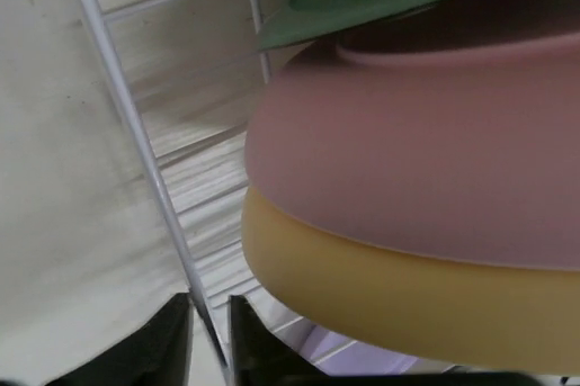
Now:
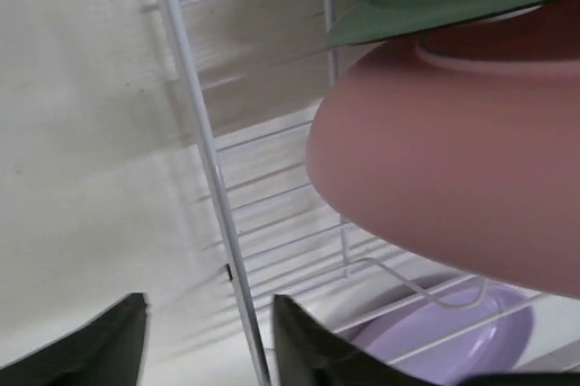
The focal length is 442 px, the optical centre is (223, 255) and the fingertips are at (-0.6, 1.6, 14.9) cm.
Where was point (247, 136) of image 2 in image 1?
[187, 141]
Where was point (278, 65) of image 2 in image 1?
[215, 69]
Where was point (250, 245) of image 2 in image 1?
[200, 247]
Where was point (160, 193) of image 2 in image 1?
[110, 202]
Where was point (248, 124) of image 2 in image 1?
[189, 128]
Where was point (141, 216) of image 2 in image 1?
[93, 226]
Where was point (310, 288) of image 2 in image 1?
[254, 289]
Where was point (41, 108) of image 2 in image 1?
out of view
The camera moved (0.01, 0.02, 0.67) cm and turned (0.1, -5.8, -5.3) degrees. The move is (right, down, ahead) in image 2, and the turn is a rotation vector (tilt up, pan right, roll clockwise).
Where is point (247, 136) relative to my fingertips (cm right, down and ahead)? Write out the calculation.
Same point in image 1: (187, 141)
Lens distortion: small
Without the rotation = (187, 141) rotated by (-0.1, 5.8, 5.3) degrees = (242, 141)
Disparity in x = 242 - 247 = -5 px, too small to triangulate
Estimated depth ≈ 21.6 cm
Right of the camera = (x - centre x) · depth / focal length = (247 - 223) · 21.6 / 442 = 1.2 cm
Down from the camera = (y - centre y) · depth / focal length = (136 - 255) · 21.6 / 442 = -5.8 cm
From the fingertips = (right, down, depth) - fingertips = (1.2, -5.8, 21.6) - (-0.6, 1.6, 14.9) = (1.8, -7.4, 6.7) cm
Is that point where the fingertips would close? no
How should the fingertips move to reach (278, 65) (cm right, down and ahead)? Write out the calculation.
Same point in image 1: (215, 69)
Lens distortion: small
Without the rotation = (215, 69) rotated by (-0.1, 5.8, 5.3) degrees = (277, 71)
Disparity in y = 71 - 65 = 6 px, too small to triangulate
Estimated depth ≈ 20.1 cm
Right of the camera = (x - centre x) · depth / focal length = (278 - 223) · 20.1 / 442 = 2.5 cm
Down from the camera = (y - centre y) · depth / focal length = (65 - 255) · 20.1 / 442 = -8.6 cm
From the fingertips = (right, down, depth) - fingertips = (2.5, -8.6, 20.1) - (-0.6, 1.6, 14.9) = (3.1, -10.2, 5.2) cm
Is that point where the fingertips would close? no
